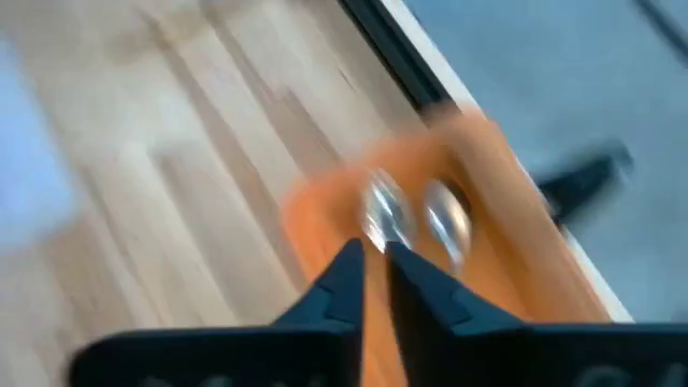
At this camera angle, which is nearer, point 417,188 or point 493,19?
point 417,188

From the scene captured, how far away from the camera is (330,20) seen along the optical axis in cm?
27.7

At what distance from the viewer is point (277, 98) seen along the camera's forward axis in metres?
0.264

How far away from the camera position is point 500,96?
955 millimetres

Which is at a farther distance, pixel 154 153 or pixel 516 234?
pixel 154 153

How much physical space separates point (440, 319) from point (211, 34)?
286mm

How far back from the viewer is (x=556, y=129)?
94.2 centimetres

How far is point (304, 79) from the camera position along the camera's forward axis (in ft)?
0.877

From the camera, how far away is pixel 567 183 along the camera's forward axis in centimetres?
21.6

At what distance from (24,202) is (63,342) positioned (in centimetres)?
10.2

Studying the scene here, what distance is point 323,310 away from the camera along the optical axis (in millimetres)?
62

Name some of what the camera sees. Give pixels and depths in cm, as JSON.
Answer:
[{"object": "orange bin", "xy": [499, 282], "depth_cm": 23.8}]

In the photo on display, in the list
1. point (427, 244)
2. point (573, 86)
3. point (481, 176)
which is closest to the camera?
point (481, 176)

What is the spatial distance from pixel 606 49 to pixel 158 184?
1.219 m

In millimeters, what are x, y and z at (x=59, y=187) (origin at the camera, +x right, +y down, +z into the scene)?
(-209, -4, 246)

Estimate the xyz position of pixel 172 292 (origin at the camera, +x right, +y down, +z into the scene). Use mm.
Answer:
(-122, 68, 235)

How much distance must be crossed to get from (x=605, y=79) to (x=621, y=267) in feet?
1.715

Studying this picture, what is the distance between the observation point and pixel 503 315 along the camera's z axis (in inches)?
2.45
